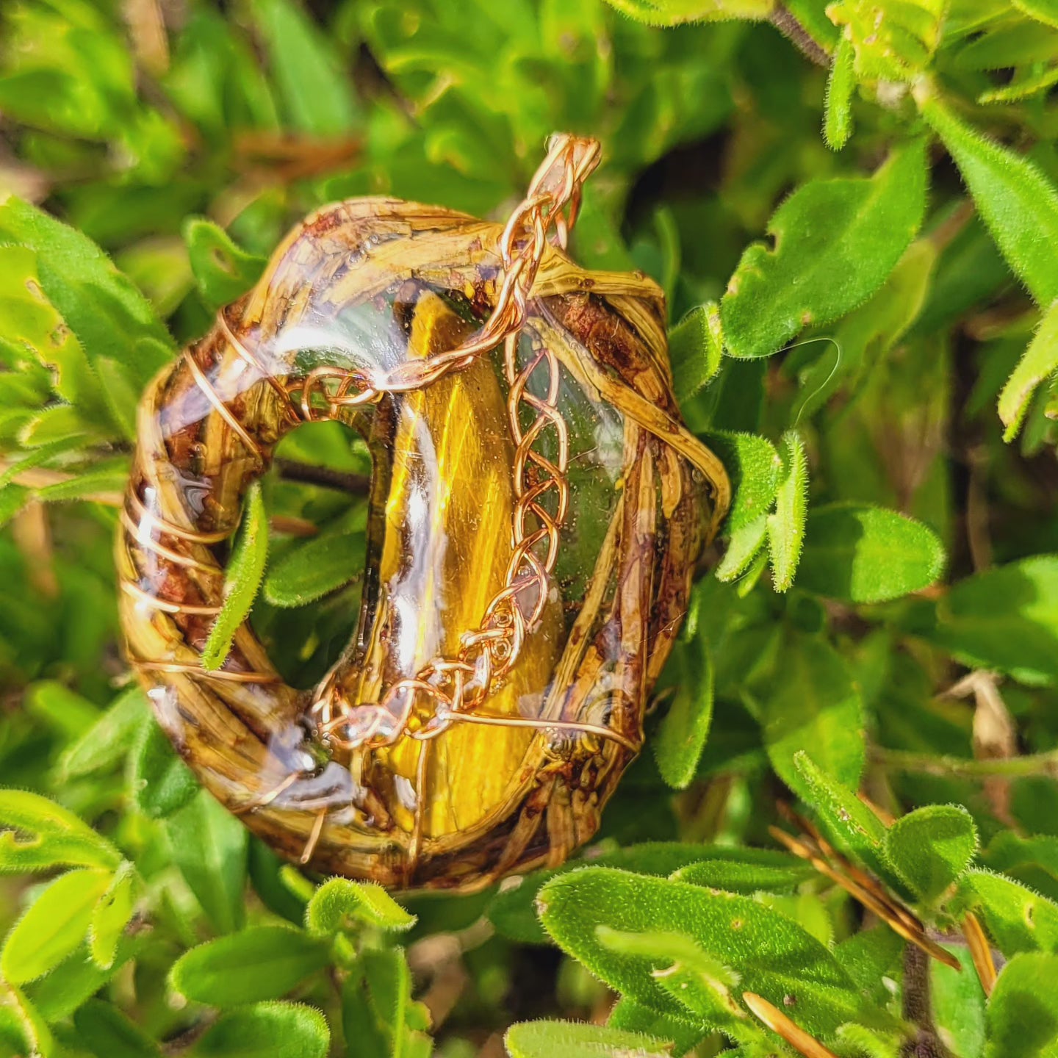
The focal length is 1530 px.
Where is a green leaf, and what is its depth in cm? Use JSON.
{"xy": [707, 927], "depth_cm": 9.8}
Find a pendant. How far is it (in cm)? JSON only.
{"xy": [455, 538], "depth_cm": 10.1}
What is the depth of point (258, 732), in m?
0.107
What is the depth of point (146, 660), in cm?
10.6
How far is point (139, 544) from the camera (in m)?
0.104
